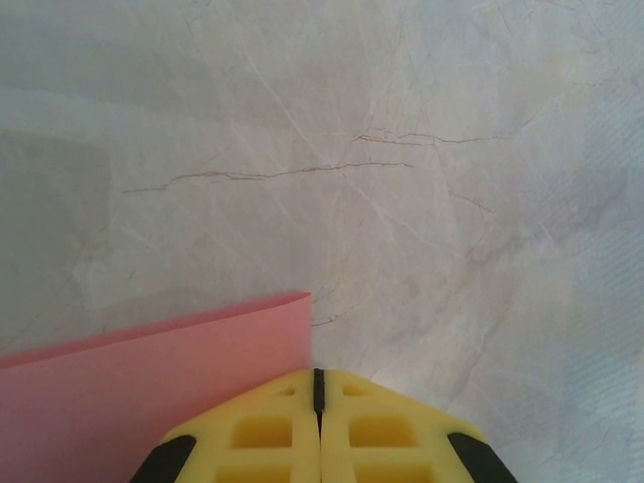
Query: Tell me the distance from the viewpoint to the paper @ (152, 386). (Unit: inches) Leave out the unit.
Result: 2.8
Query: What distance separates the spot at pixel (414, 429) from the camera in inches? Leave out the unit.
Result: 2.5
Query: Does the spot at pixel (314, 316) lie farther from the camera than the spot at pixel (429, 177)?
Result: No
Query: depth of the spot at pixel (104, 293)
(Unit: inches) Leave out the unit.
Result: 2.6
Query: Which one is closer to the lens, the spot at pixel (599, 236) or the spot at pixel (365, 331), in this image?
Result: spot at pixel (365, 331)
Query: Estimate the camera's range to the spot at pixel (428, 110). (Unit: inches) Leave out the unit.
Result: 4.4
